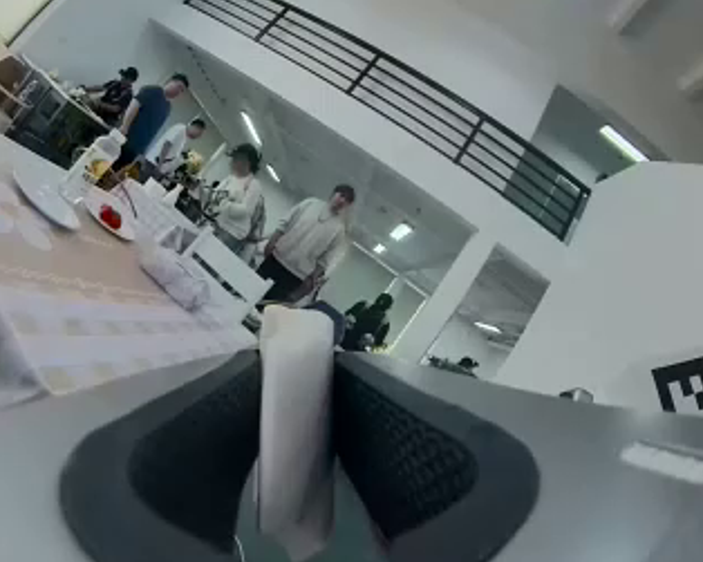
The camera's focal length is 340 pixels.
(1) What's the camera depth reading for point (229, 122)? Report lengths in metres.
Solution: Somewhere near 5.2 meters.
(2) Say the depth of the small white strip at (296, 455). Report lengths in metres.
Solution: Roughly 0.1 meters from the viewpoint.
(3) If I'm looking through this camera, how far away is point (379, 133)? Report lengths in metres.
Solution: Approximately 3.5 meters.
